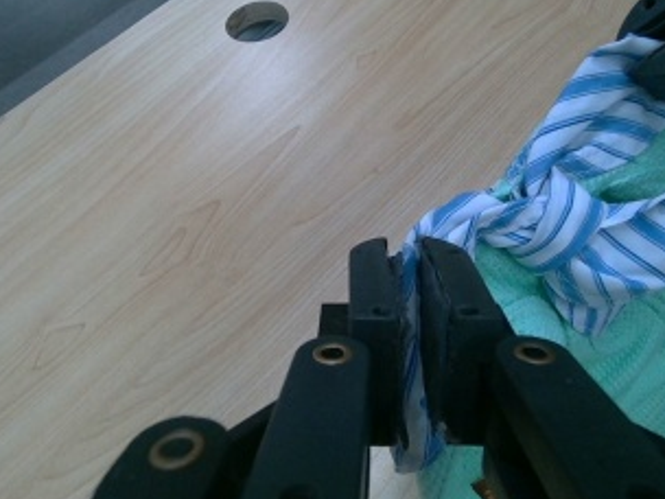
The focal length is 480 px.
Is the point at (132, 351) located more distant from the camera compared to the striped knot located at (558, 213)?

yes

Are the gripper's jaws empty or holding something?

The jaws are holding an end of the striped fabric.

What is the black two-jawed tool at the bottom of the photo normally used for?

Gripping and holding objects

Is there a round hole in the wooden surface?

Yes, there is a round hole near the top of the wooden surface.

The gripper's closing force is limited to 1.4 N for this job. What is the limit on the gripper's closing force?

1.4 N

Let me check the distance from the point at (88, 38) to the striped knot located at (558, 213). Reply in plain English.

About 58.6 in.

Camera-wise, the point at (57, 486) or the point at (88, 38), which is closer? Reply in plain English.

The point at (57, 486).

